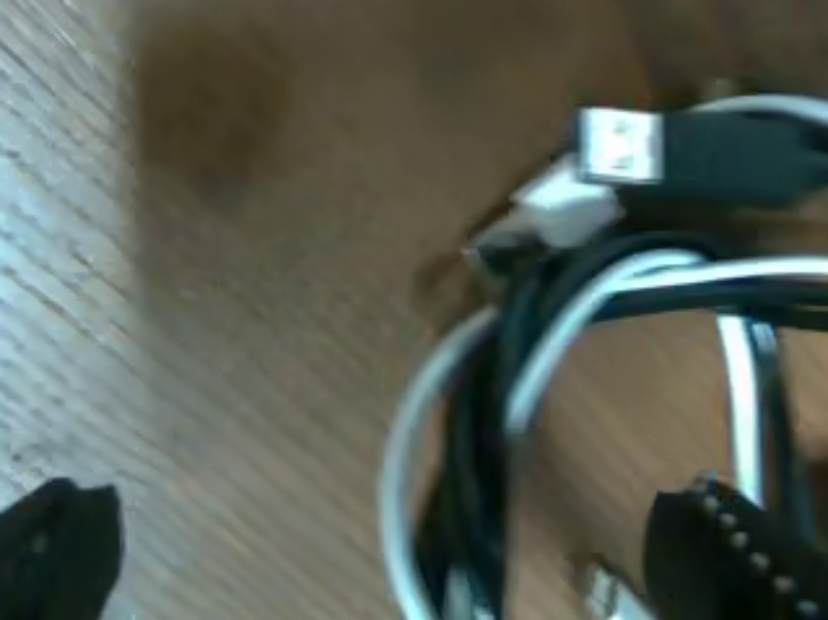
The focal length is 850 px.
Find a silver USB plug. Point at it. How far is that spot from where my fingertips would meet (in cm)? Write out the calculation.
Where the fingertips would meet: pixel (381, 530), depth ≈ 9.5 cm
Silver USB plug: pixel (619, 146), depth ≈ 14.0 cm
Ahead = object depth - fingertip depth = 14.0 - 9.5 = 4.5 cm
Right of the fingertips ≈ 3.9 cm
Down from the fingertips ≈ -4.8 cm
Straight-line distance = sqrt(ahead^2 + right^2 + down^2) = sqrt(4.5^2 + 3.9^2 + (-4.8)^2) = 7.6 cm
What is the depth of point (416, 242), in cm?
14.8
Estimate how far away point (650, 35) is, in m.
0.149
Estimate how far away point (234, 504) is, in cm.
15.2
